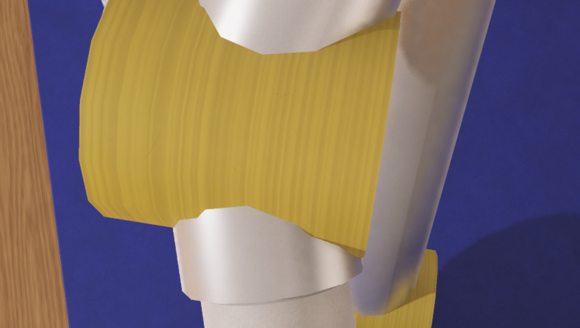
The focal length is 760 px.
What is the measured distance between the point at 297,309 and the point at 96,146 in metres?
0.100

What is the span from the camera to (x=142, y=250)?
86.7 cm

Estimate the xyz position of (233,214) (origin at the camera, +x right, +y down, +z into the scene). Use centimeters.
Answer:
(-2.2, 1.9, 29.1)

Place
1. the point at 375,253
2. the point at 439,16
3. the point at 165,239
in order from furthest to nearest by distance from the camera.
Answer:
the point at 165,239, the point at 375,253, the point at 439,16

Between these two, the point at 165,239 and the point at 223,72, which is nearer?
the point at 223,72

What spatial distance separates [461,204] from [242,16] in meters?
0.663

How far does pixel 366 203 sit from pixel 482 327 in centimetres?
59.2

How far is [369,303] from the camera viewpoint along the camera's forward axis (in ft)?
2.096

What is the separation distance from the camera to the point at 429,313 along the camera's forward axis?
651 millimetres

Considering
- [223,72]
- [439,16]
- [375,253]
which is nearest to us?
[223,72]

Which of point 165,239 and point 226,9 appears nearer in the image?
point 226,9

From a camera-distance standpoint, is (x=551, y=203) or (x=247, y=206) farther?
(x=551, y=203)

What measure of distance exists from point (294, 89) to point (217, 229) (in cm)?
6.3

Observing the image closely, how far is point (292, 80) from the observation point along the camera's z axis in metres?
0.274

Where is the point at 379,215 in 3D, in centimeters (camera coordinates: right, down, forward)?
(6.4, 3.7, 54.5)

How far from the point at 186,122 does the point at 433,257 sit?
17.67 inches

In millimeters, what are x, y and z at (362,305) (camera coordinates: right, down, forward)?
(61, 119, 644)

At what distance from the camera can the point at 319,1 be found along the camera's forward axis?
273mm

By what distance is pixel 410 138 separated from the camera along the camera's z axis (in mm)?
481

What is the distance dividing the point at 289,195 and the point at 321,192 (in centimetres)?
1.2

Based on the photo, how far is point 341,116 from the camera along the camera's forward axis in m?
0.271

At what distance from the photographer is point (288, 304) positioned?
0.300m

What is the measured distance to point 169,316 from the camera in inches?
32.51
